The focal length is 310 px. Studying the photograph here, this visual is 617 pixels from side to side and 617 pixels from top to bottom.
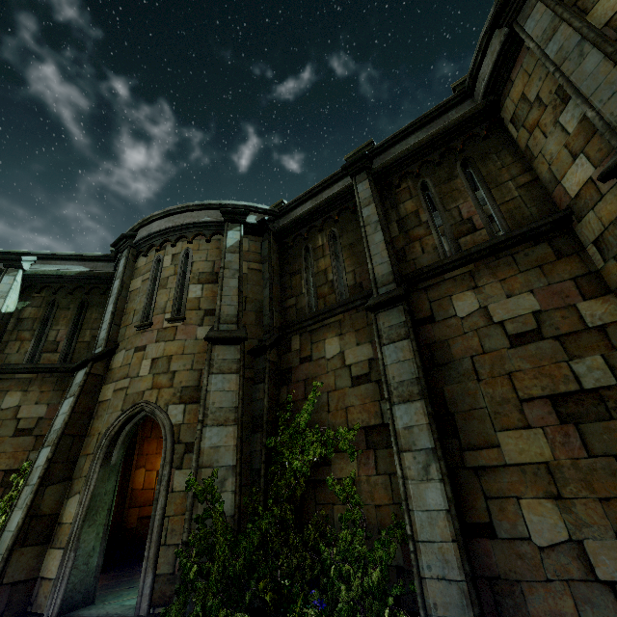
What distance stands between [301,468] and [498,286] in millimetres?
5151

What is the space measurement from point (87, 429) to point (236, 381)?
13.6 ft

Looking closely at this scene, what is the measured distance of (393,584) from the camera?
15.5 feet

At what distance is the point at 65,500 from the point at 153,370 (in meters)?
3.27

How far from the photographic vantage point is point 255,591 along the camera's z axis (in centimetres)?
491

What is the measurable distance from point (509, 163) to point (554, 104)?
1.21 meters

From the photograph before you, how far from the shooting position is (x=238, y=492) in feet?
19.1

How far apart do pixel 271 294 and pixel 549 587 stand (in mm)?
7663

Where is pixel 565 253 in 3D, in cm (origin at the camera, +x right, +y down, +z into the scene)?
(443, -96, 532)

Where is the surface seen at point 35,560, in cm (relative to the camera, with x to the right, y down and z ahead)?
(-555, 512, 627)

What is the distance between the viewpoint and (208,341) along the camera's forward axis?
7.59m

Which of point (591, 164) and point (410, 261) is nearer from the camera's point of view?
point (591, 164)

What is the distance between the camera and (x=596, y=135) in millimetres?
4816

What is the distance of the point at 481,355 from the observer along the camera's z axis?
5406 mm

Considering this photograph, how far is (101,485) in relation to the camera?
22.4 feet

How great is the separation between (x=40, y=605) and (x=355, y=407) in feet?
23.3

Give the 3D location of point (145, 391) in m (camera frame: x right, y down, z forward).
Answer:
(-4.02, 2.05, 7.58)

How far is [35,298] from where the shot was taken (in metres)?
11.1

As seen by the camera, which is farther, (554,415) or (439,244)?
(439,244)

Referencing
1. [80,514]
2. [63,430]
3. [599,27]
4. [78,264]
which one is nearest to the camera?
[599,27]

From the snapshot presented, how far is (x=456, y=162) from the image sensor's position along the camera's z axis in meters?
7.41

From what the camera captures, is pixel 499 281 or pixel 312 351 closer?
pixel 499 281

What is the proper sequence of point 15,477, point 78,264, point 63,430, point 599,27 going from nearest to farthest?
point 599,27, point 63,430, point 15,477, point 78,264
